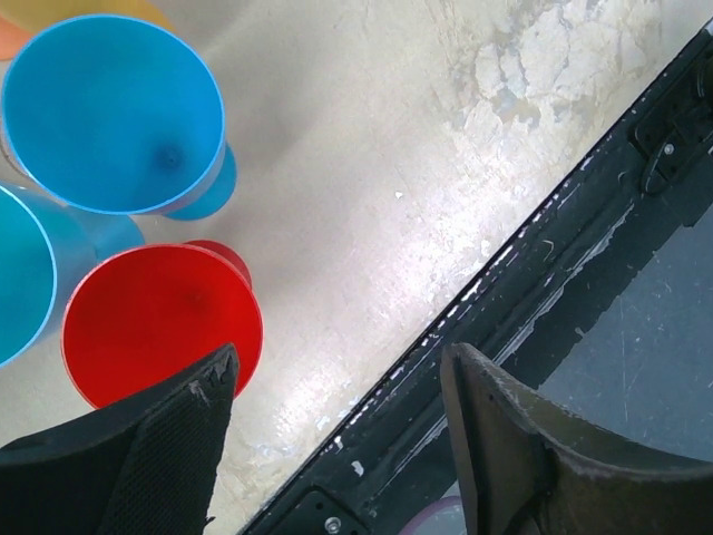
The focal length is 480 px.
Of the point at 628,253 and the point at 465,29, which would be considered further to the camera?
the point at 628,253

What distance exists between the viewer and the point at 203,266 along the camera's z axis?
24.5 cm

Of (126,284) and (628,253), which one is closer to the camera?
(126,284)

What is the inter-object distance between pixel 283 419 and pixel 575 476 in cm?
35.5

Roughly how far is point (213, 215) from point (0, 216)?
0.14 metres

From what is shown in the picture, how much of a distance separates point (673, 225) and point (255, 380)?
0.40m

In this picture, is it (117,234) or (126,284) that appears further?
(117,234)

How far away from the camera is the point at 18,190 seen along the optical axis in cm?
20.7

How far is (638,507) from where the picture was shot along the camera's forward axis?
49mm

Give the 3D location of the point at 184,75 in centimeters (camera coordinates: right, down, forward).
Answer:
(-8.2, -9.2, 23.1)

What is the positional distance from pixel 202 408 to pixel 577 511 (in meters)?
0.09

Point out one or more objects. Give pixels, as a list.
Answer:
- red glass (160, 322)

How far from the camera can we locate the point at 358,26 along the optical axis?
37.9 cm

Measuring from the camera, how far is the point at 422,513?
41.2 centimetres

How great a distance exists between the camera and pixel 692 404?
0.46 metres

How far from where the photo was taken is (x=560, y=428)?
0.08m

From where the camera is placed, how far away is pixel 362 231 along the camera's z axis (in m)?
0.39

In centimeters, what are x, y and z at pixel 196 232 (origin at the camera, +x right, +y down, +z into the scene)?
(-12.1, -2.7, 36.9)
